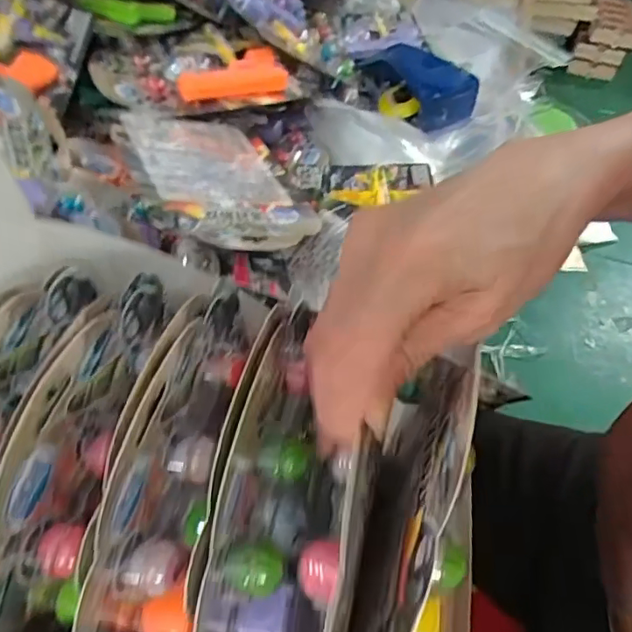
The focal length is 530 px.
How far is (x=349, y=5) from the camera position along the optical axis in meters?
0.808

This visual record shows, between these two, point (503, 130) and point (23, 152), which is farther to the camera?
point (503, 130)

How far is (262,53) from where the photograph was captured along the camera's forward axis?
0.544 meters

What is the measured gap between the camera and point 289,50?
565 mm

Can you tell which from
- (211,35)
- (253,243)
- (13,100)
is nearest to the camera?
(253,243)

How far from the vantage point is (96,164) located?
44.5 cm

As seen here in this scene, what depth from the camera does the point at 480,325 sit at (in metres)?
0.174

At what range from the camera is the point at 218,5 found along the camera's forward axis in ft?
1.967

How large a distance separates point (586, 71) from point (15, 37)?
2.190m

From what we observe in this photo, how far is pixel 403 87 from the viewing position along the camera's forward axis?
655 millimetres

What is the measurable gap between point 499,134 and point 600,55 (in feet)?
5.926

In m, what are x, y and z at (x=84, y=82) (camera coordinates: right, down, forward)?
(-0.232, -0.234, 0.533)

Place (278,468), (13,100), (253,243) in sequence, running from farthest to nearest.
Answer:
1. (13,100)
2. (253,243)
3. (278,468)

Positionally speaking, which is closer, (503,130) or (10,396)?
(10,396)

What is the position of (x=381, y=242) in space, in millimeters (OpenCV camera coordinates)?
(20, -23, 166)

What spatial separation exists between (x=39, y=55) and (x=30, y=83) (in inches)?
1.22

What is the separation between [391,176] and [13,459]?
1.490ft

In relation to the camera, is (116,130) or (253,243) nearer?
(253,243)

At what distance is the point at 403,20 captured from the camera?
81.0 centimetres

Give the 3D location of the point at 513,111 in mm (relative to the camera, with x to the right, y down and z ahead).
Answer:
(250, -259, 674)

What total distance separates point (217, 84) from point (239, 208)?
6.58 inches

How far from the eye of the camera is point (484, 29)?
779mm
